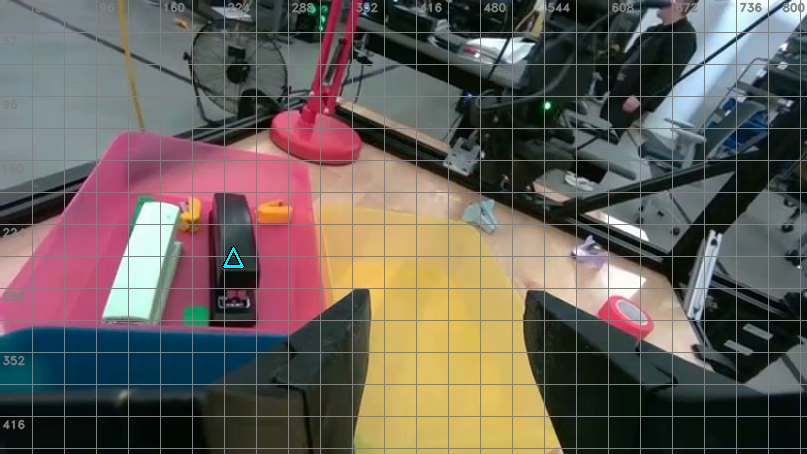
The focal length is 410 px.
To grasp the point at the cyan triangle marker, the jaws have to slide left.
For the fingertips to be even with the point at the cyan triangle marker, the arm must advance 7.9in.
